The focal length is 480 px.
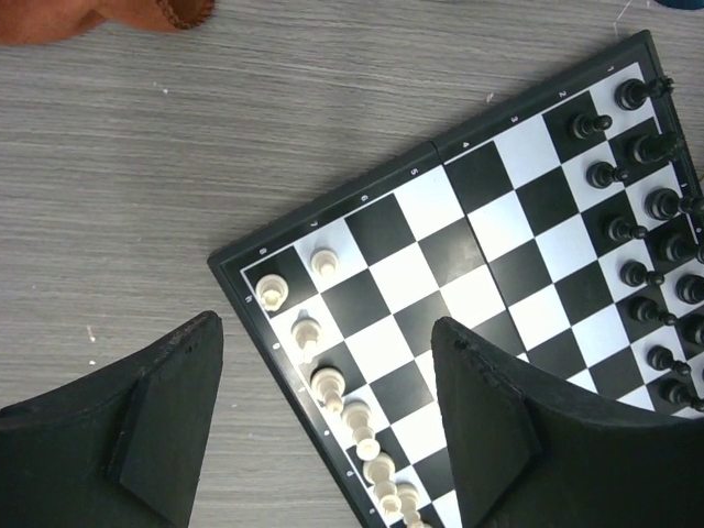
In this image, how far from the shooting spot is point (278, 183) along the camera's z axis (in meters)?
0.273

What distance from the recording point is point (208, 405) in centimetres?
12.9

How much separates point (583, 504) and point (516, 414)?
1.9 cm

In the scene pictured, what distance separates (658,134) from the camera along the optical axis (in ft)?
0.944

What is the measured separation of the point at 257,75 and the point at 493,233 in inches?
6.35

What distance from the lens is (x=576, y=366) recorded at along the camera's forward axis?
30.5 cm

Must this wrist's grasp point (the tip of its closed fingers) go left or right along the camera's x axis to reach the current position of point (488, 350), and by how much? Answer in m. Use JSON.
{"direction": "right", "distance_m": 0.039}

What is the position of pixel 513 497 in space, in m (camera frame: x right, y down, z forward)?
(0.028, 0.040, 0.082)

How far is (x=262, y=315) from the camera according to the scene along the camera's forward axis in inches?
10.54

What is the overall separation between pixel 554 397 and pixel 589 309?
24.7 cm

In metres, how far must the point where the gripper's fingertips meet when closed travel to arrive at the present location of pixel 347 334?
0.130

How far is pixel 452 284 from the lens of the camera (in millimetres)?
283

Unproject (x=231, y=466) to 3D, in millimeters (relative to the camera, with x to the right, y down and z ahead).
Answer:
(-77, 129, 297)

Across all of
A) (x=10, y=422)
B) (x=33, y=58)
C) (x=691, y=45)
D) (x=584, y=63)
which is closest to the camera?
(x=10, y=422)

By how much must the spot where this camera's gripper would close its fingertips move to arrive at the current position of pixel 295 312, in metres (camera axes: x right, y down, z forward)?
(-0.024, 0.009, 0.121)

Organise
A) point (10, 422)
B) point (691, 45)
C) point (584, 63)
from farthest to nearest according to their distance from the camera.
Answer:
point (691, 45)
point (584, 63)
point (10, 422)

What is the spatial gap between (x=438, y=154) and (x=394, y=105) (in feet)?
0.129

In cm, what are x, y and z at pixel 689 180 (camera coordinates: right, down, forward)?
(20.5, -5.1, 29.6)

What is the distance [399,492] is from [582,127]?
0.240 m

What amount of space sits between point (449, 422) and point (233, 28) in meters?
0.232

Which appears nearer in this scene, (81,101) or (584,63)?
(81,101)

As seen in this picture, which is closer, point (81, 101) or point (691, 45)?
point (81, 101)

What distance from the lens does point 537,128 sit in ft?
0.903

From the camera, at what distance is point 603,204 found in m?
0.289

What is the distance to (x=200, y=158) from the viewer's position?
0.263 metres

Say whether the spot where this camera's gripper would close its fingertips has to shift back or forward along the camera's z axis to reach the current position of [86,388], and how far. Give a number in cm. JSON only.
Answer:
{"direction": "back", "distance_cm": 6.5}

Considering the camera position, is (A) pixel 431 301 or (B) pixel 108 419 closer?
(B) pixel 108 419
